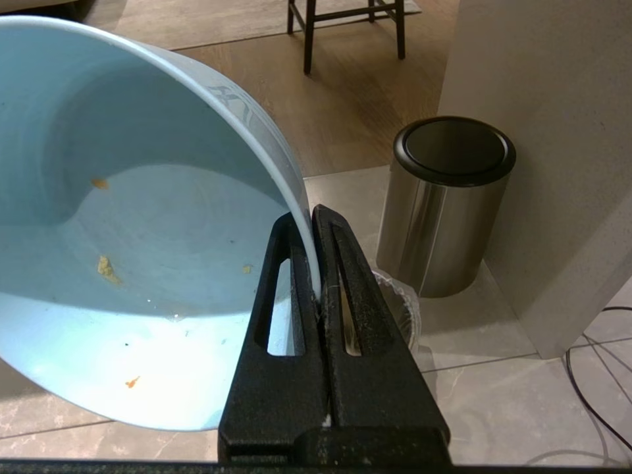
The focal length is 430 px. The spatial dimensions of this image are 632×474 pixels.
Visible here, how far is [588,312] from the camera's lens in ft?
2.341

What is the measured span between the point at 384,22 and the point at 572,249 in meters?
1.611

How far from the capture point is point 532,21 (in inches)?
27.60

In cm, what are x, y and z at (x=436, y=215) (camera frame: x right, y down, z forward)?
(20.8, -3.7, 76.1)

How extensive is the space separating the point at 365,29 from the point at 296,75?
0.496 meters

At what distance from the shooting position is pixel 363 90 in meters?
1.558

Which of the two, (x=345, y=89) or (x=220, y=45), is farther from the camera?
(x=220, y=45)

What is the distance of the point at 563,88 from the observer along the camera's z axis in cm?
65.9

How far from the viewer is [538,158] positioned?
0.736m

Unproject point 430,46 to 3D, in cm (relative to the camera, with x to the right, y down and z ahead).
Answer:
(46.3, -77.9, 178.3)

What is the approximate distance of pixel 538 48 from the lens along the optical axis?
697 mm

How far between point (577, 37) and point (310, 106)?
3.185ft

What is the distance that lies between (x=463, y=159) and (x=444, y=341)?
352mm

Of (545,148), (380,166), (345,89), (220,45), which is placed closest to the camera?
(545,148)

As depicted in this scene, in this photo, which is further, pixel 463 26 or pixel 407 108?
pixel 407 108

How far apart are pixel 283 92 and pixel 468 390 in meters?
1.195

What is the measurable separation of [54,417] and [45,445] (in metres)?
0.050

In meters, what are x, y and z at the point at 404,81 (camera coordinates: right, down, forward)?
(0.319, -0.564, 1.581)

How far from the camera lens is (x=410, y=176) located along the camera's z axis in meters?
0.739

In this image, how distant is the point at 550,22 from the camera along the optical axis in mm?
663

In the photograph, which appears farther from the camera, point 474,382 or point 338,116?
point 338,116

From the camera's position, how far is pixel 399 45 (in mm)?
1664

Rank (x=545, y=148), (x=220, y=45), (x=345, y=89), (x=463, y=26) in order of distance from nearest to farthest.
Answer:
(x=545, y=148) < (x=463, y=26) < (x=345, y=89) < (x=220, y=45)
